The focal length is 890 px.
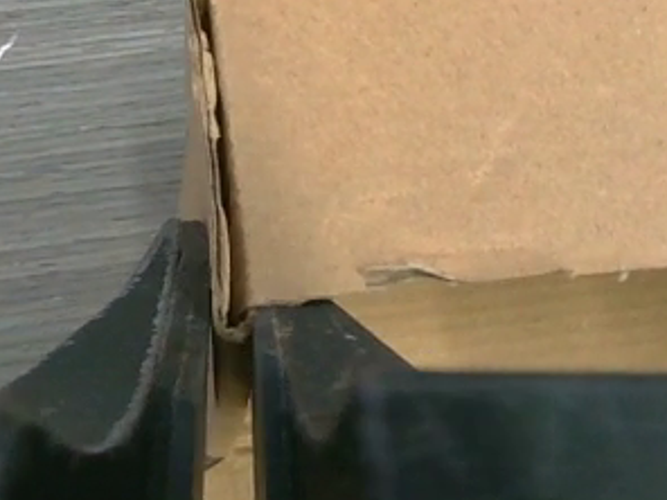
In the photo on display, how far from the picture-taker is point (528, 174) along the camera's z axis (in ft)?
0.378

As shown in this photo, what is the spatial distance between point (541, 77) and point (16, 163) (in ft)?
0.410

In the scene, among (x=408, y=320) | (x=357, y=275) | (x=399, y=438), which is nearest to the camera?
(x=399, y=438)

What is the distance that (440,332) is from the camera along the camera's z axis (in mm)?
201

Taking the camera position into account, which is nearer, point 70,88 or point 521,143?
point 521,143

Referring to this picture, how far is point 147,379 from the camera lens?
0.085m

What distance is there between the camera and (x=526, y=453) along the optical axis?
35 millimetres

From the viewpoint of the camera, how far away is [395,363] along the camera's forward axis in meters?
0.093

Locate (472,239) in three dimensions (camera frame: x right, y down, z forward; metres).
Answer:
(0.017, -0.002, 0.113)

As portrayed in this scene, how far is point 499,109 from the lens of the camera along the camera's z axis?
116 millimetres

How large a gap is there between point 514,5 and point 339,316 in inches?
1.94

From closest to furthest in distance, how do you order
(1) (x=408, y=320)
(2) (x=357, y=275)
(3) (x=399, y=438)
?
(3) (x=399, y=438) → (2) (x=357, y=275) → (1) (x=408, y=320)

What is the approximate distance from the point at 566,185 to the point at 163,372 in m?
0.058

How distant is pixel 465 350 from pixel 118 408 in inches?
5.26

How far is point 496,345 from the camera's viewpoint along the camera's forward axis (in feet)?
0.665

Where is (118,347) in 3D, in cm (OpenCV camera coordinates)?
(-2.3, 1.0, 9.3)

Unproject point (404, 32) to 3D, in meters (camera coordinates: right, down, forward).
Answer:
(0.009, -0.029, 0.116)

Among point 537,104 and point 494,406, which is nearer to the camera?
point 494,406

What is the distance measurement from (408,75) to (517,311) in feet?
0.334

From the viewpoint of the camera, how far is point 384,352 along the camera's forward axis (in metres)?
0.097

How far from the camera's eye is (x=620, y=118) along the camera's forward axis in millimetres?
119

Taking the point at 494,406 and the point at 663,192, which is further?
the point at 663,192

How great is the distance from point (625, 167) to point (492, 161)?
1.8 cm
